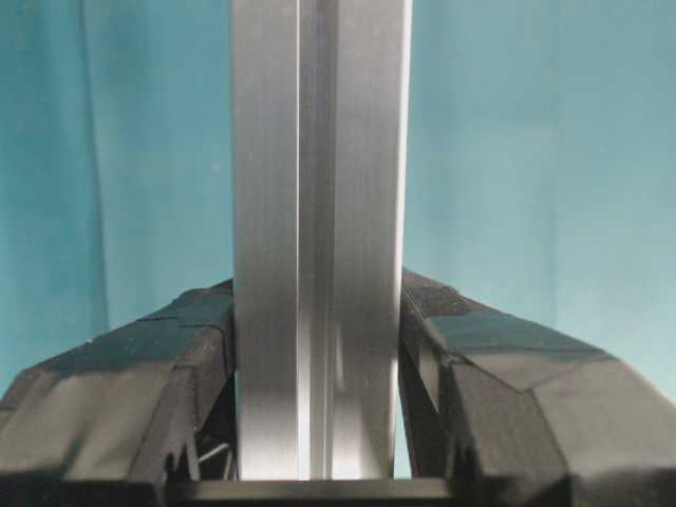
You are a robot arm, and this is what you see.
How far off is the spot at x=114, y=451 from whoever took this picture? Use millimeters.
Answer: 67
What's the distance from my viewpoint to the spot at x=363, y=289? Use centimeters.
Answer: 11.9
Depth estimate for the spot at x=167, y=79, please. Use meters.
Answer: 0.401
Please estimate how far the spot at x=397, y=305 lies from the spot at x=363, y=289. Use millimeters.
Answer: 7
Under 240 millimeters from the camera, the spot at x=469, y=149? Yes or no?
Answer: no
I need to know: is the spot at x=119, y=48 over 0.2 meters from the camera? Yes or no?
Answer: yes
